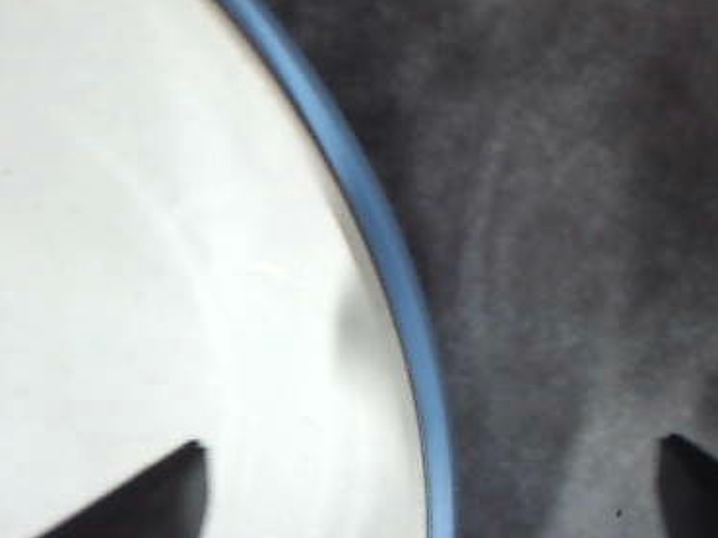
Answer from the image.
Prompt: How deep is the white plate located at (47, 241) relative to the fingertips, in the gripper's pointing direction? Answer in cm. Answer in JSON.
Response: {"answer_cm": 3.8}

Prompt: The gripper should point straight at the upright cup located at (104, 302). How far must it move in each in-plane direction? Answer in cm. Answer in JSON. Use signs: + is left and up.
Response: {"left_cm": null, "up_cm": null}

